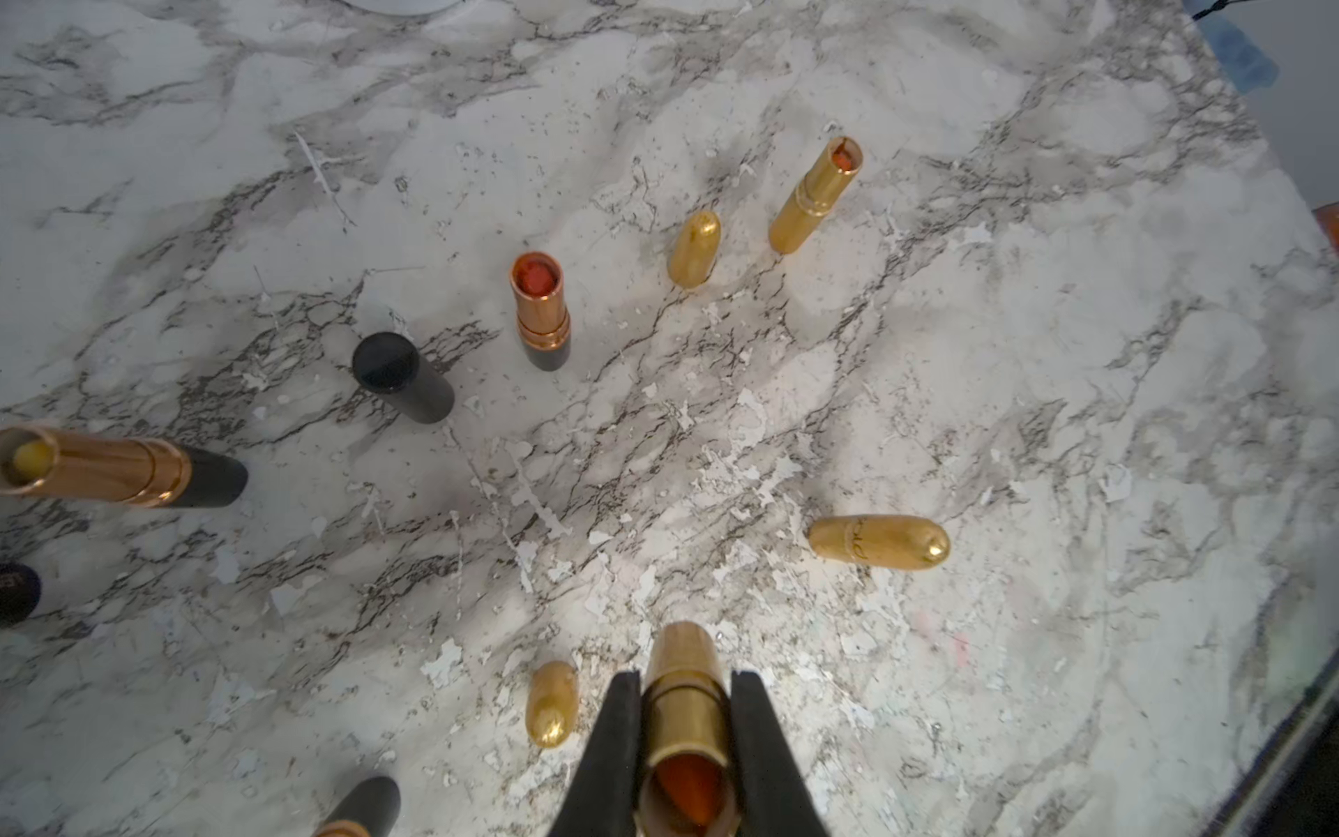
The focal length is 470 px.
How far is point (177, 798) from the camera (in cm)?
15.6
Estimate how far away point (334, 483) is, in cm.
18.1
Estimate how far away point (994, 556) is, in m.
0.239
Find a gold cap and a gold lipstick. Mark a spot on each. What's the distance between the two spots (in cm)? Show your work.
Gold cap: at (699, 236), depth ~ 19.5 cm
Gold lipstick: at (839, 164), depth ~ 18.9 cm
Difference across the image ~ 6.1 cm
Depth difference = 19.5 - 18.9 = 0.6 cm
Total distance = sqrt(difference across the image**2 + depth difference**2) = sqrt(6.1**2 + 0.6**2) = 6.1 cm
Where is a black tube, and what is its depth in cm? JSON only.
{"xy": [392, 370], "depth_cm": 15.0}
